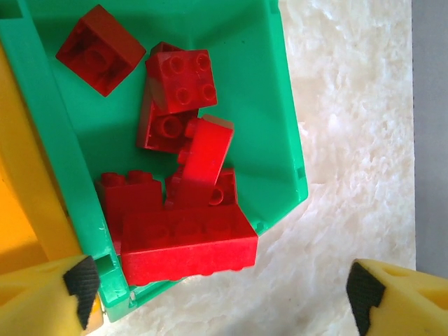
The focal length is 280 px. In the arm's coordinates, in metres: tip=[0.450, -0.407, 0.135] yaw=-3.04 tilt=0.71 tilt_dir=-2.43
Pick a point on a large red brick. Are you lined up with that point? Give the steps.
Large red brick: at (185, 246)
Where the gripper would land, going straight down: (177, 243)
Gap right in the image: about 0.004 m
Gap up in the image: about -0.001 m
Image right, in the arm's axes = (cos(yaw), sin(yaw)) = (cos(-3.04), sin(-3.04)) = (-0.995, -0.101)
Image up, in the arm's axes = (-sin(yaw), cos(yaw)) = (0.101, -0.995)
Move = gap right * image right + gap up * image up = 0.004 * (-0.995, -0.101) + (-0.001) * (0.101, -0.995) = (-0.004, 0.001) m
Target = tip + move = (0.450, -0.407) + (-0.004, 0.001) = (0.446, -0.406) m
Distance to move = sqrt((-0.004)^2 + 0.001^2) = 0.004 m
Lined up (within 0.02 m)? 0.004 < 0.02, so yes
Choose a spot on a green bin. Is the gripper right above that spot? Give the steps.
Green bin: at (273, 133)
Where the gripper would land, going straight down: (177, 243)
Gap right in the image: about 0.060 m
Gap up in the image: about 0.050 m
Image right, in the arm's axes = (cos(yaw), sin(yaw)) = (cos(-3.04), sin(-3.04)) = (-0.995, -0.101)
Image up, in the arm's axes = (-sin(yaw), cos(yaw)) = (0.101, -0.995)
Move = gap right * image right + gap up * image up = 0.060 * (-0.995, -0.101) + 0.050 * (0.101, -0.995) = (-0.055, -0.056) m
Target = tip + move = (0.450, -0.407) + (-0.055, -0.056) = (0.395, -0.463) m
Distance to move = sqrt((-0.055)^2 + (-0.056)^2) = 0.078 m
Lined up (within 0.02 m)? 0.078 >= 0.02, so no
